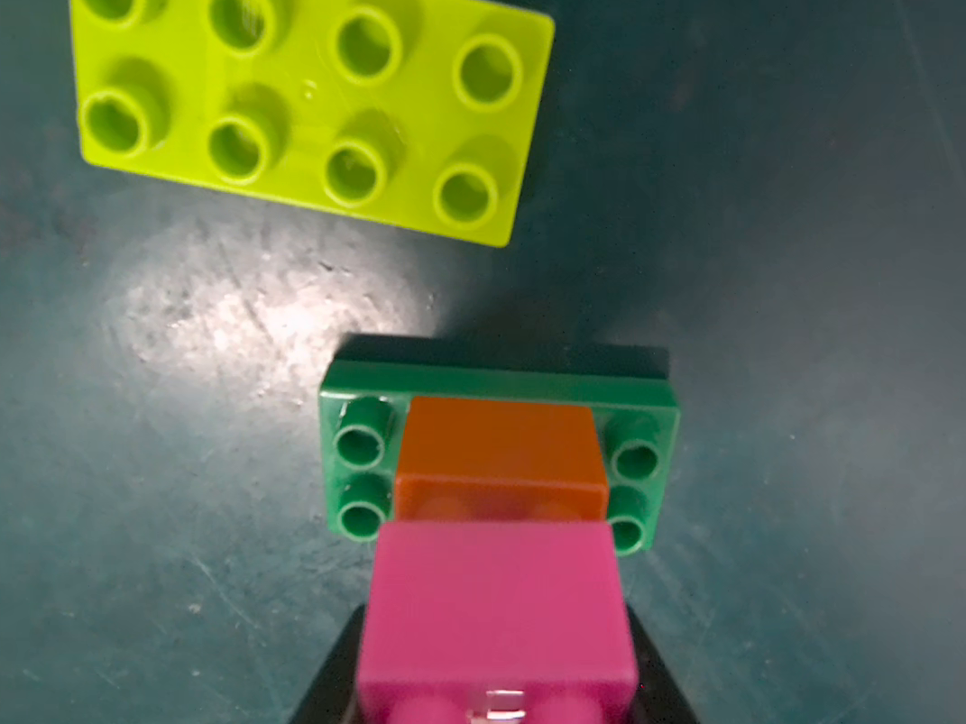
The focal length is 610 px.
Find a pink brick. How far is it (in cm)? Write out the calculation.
Pixel: (495, 681)
Endpoints: (357, 676), (636, 677)
Apparent size = sqrt((636 - 357)^2 + (677 - 676)^2) = 279 px
Actual size: about 3.1 cm
Distance from the camera = focal length * actual size / apparent size = 610 * 3.1 / 279 = 6.8 cm
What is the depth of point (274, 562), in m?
0.134
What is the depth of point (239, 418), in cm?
11.9
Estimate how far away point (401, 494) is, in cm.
8.6
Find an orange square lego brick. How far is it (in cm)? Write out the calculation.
Pixel: (495, 459)
Endpoints: (398, 457), (601, 459)
Apparent size = sqrt((601 - 398)^2 + (459 - 457)^2) = 203 px
Actual size: about 3.1 cm
Distance from the camera = focal length * actual size / apparent size = 610 * 3.1 / 203 = 9.3 cm
